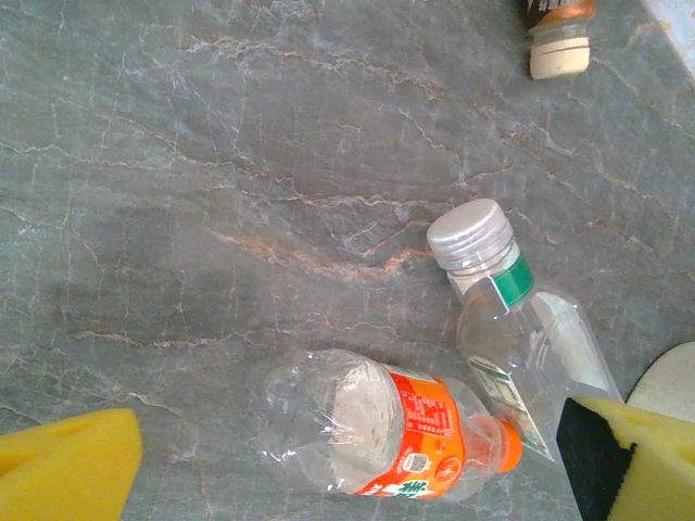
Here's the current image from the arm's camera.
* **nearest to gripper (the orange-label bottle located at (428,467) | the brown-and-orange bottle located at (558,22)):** The orange-label bottle
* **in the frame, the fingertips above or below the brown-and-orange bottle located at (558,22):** Below
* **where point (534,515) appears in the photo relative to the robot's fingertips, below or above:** Below
